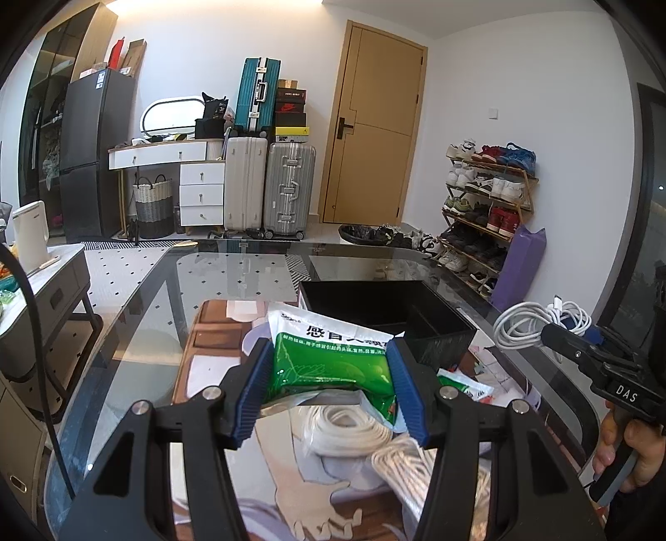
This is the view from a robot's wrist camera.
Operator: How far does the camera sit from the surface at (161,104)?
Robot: 56.6 in
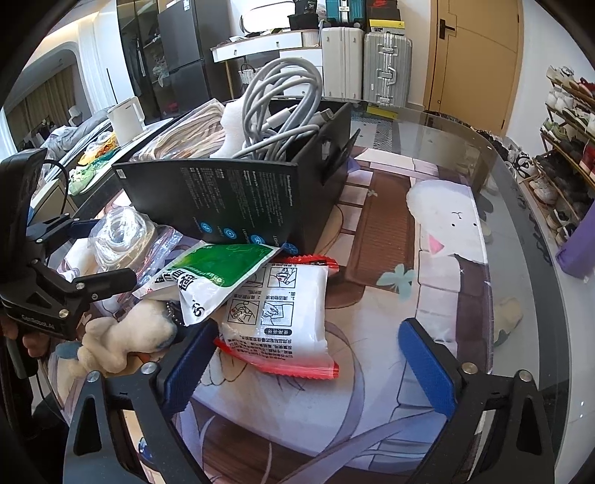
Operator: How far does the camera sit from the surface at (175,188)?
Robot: 4.9 in
